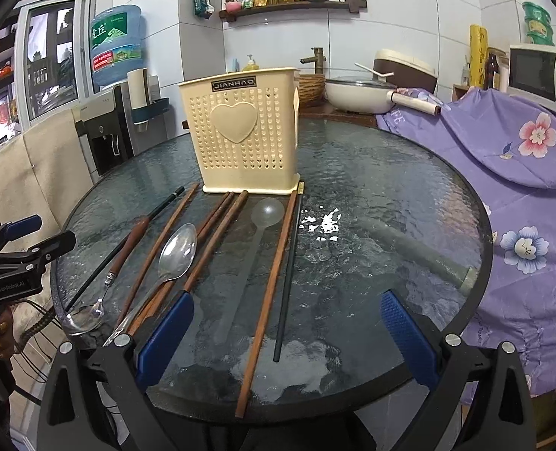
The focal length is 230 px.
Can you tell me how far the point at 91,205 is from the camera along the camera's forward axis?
0.337 m

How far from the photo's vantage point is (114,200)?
0.337m

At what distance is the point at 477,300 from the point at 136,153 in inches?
44.63

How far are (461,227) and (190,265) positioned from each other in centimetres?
31.1

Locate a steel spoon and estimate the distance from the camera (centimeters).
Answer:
(176, 252), 18.5 centimeters

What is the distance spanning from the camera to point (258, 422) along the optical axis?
0.097 m

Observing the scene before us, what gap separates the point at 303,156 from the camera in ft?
1.335

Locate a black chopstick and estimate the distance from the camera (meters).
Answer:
(287, 271), 0.194 meters

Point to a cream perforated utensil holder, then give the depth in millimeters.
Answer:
(247, 131), 251 millimeters

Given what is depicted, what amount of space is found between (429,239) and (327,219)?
0.384ft

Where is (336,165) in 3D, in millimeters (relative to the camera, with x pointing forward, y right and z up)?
(368, 97, 99)

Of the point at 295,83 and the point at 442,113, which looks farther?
the point at 442,113

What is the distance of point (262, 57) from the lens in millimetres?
1026

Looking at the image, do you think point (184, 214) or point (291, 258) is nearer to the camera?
point (291, 258)

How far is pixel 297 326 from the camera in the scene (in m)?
0.152

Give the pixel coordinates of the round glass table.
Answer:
[380,191]

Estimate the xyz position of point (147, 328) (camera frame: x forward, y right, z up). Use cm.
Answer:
(7.3, -5.1, -4.0)

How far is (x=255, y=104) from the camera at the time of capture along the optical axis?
0.229m

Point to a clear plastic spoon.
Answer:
(265, 213)

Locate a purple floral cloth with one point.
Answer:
(512, 150)

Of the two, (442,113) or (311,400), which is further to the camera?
(442,113)

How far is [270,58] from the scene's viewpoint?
1.024 metres

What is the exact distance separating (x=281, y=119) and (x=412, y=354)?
0.241 metres
